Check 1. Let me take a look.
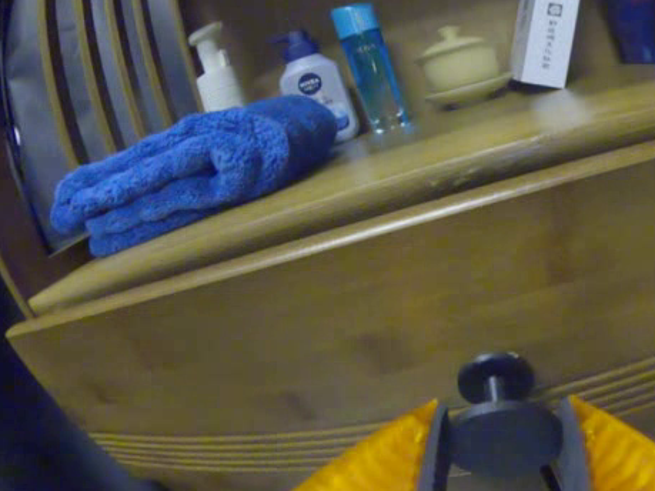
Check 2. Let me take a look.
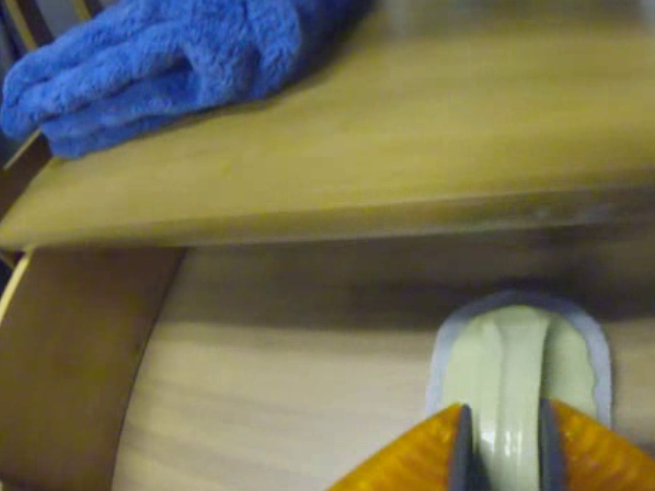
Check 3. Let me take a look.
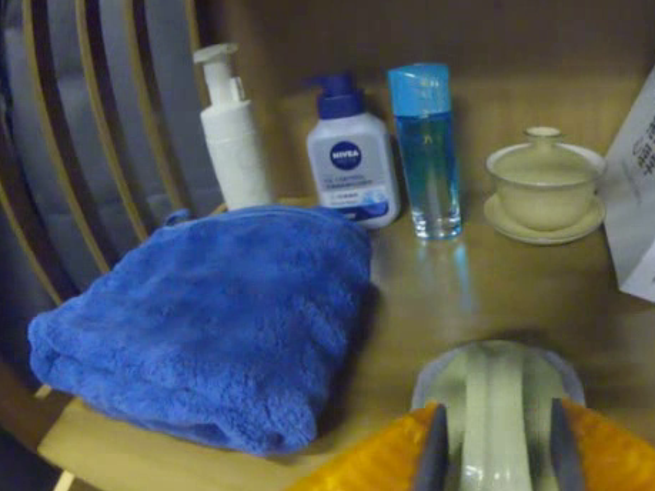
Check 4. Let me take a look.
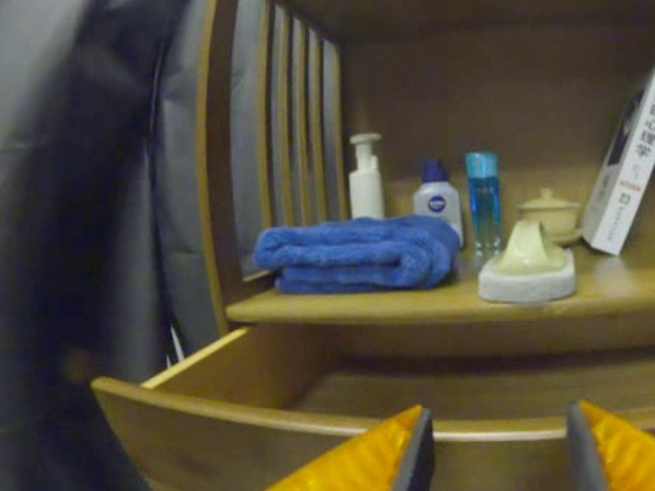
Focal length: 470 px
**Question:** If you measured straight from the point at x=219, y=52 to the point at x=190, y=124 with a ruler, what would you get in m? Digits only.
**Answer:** 0.435

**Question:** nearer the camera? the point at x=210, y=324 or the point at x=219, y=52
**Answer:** point at x=219, y=52

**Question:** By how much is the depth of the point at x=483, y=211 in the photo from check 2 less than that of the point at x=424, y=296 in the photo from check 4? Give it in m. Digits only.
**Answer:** 0.270

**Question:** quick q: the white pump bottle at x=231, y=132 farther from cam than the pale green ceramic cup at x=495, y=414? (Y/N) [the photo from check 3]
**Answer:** Y

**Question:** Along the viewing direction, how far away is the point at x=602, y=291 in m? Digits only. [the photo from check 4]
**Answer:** 0.293

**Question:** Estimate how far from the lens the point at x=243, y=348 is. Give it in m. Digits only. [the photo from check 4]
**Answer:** 0.384

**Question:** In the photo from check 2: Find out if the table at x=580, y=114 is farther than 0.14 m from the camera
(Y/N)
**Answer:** N

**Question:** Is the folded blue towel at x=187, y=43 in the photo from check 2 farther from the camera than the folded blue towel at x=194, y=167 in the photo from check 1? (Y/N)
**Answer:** N

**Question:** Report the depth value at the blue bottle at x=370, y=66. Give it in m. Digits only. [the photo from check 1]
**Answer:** 0.404

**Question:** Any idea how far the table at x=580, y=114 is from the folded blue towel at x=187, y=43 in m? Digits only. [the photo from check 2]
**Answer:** 0.130

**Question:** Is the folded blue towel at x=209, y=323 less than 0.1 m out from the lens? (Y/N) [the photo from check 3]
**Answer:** N

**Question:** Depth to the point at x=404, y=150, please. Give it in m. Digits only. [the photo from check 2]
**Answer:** 0.118

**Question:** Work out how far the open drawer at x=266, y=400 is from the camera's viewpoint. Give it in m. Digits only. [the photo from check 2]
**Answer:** 0.221

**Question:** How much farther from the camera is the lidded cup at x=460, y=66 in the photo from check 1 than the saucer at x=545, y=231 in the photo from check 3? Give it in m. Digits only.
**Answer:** 0.078

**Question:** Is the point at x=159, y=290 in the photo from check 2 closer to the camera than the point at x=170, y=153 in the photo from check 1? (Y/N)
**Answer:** N

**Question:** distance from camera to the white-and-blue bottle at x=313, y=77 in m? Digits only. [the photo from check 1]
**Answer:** 0.437

